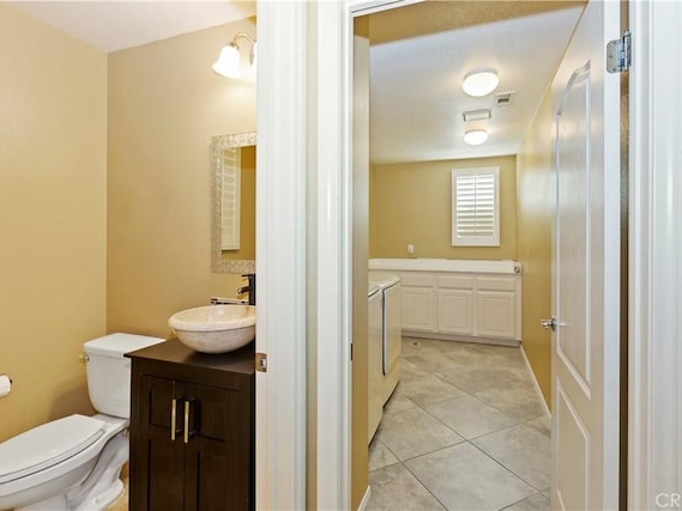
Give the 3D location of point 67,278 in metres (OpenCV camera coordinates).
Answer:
(-1.54, 0.13, 1.97)

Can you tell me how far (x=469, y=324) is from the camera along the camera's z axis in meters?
4.21

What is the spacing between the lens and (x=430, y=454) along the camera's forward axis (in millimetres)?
2064

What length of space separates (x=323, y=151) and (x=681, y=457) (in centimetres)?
109

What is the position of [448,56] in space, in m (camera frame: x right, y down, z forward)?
(0.63, -1.16, 1.98)

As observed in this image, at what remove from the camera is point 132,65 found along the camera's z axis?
79.0 inches

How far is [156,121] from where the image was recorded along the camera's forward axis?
1944mm

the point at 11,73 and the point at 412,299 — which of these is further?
the point at 412,299

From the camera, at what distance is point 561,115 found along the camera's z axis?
1306 mm

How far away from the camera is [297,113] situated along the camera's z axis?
100cm

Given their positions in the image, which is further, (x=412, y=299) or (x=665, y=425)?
(x=412, y=299)

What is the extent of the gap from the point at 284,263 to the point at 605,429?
36.5 inches

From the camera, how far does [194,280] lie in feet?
6.16

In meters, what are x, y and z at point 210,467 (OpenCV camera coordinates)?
(-0.44, 0.72, 1.17)

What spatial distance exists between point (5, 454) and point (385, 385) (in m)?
2.00

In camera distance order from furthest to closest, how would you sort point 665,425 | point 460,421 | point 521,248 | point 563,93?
point 521,248 → point 460,421 → point 563,93 → point 665,425

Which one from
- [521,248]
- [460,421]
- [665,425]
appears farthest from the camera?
[521,248]

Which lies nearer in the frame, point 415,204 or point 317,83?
point 317,83

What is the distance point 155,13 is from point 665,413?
2.44 m

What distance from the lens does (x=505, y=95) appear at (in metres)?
2.50

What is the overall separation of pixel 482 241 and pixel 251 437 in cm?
412

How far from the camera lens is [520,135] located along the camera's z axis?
348 centimetres

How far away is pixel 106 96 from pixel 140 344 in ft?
4.86
